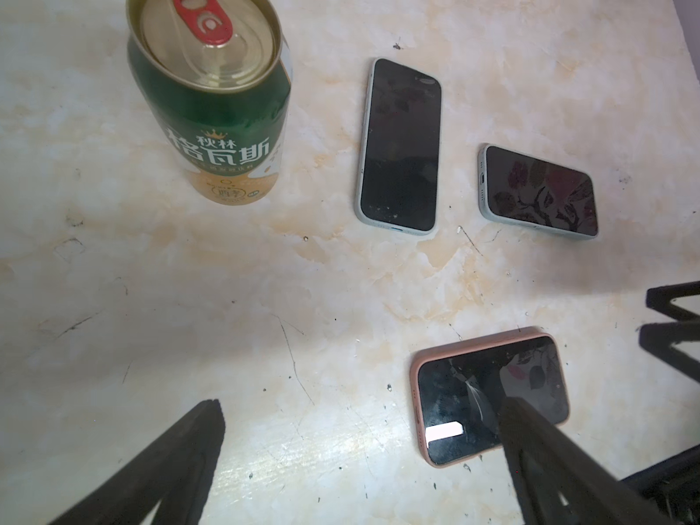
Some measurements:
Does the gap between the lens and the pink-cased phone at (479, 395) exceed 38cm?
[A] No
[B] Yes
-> A
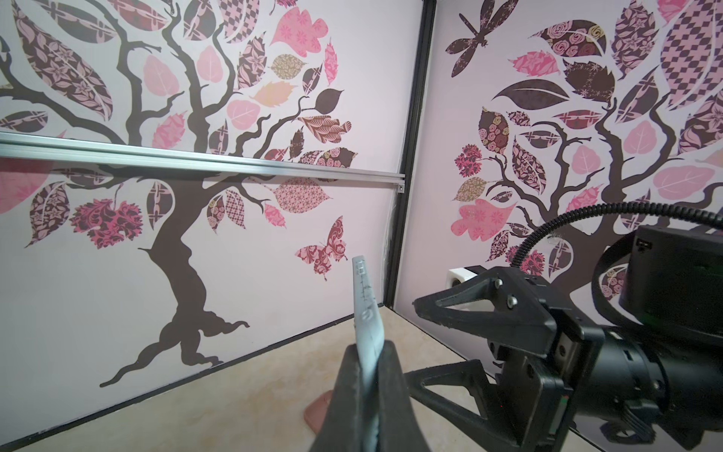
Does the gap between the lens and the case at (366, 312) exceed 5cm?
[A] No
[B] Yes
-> B
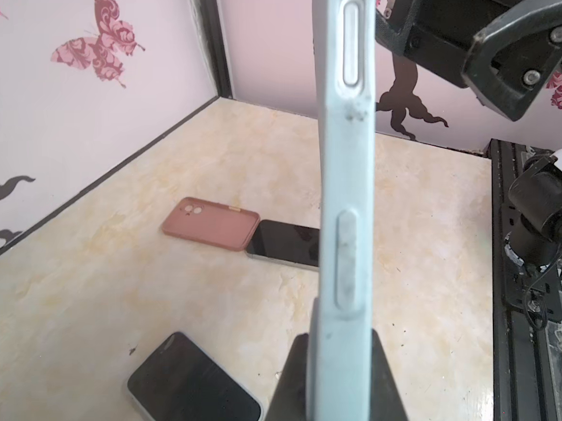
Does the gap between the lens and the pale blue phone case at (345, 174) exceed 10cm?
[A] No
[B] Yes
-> A
